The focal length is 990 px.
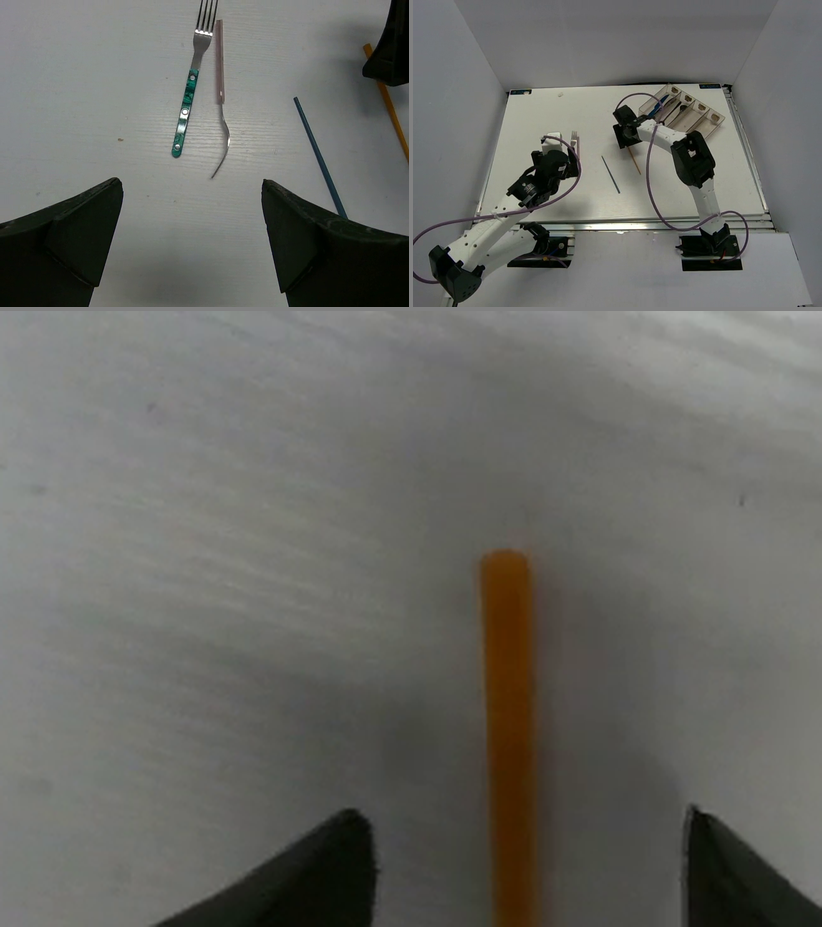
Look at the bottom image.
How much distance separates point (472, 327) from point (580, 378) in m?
0.02

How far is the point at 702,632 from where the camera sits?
144 mm

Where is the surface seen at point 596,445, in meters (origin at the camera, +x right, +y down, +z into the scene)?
(0.026, -0.024, 0.138)

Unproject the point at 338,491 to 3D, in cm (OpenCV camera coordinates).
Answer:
(-0.9, -1.7, 14.3)

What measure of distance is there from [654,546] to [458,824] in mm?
53

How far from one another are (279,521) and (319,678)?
0.077ft

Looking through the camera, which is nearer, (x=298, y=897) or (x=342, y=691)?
(x=298, y=897)

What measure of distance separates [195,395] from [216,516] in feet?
0.05

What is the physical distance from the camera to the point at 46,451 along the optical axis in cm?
14.5

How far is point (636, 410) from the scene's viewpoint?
0.14 meters

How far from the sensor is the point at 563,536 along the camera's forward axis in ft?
0.47

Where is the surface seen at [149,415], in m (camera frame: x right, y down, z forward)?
(-0.034, -0.027, 0.143)

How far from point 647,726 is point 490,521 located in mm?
39

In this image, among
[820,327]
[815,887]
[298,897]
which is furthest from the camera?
[815,887]

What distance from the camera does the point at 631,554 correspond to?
0.14 meters

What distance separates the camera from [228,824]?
159 mm

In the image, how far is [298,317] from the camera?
0.14 m

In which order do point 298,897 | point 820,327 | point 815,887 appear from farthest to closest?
point 815,887, point 820,327, point 298,897

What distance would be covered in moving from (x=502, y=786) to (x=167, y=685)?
52 millimetres

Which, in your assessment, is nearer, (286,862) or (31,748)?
(286,862)

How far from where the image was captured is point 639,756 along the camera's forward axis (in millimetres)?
150

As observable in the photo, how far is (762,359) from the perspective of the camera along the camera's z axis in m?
0.13
